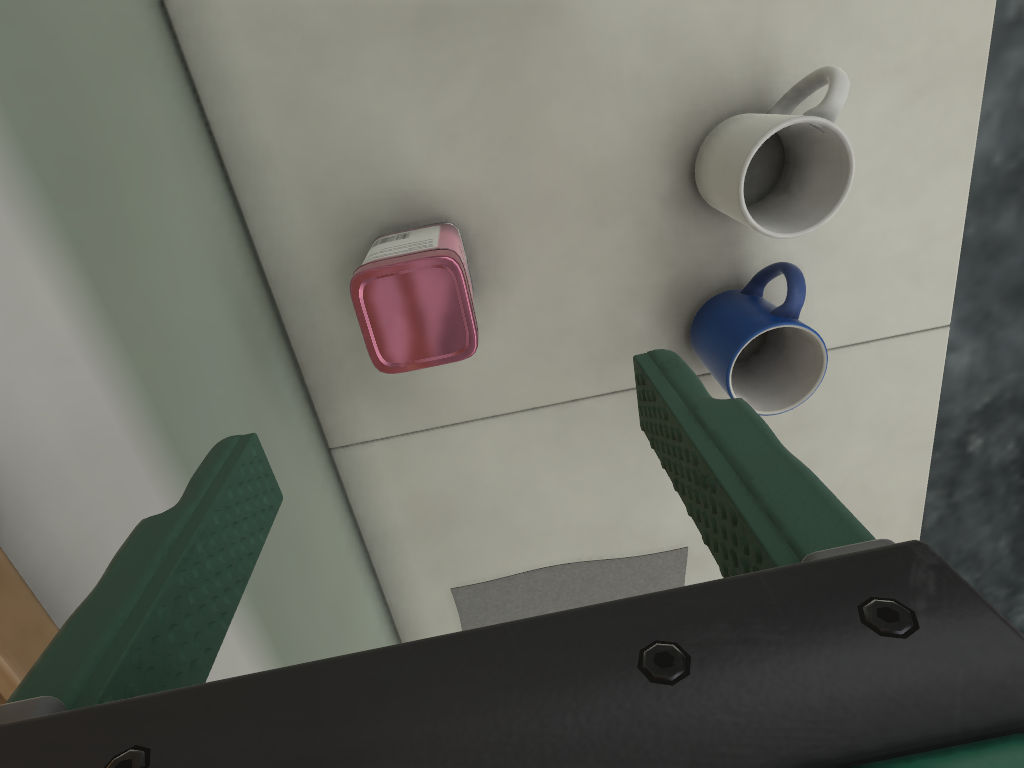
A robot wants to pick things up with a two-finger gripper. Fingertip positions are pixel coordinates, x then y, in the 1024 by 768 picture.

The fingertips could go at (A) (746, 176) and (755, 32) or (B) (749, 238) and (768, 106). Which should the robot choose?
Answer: B

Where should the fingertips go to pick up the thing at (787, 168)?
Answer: [[717, 219], [761, 105]]

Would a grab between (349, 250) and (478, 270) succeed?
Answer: Yes

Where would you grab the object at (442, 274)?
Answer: [[344, 274], [471, 251]]

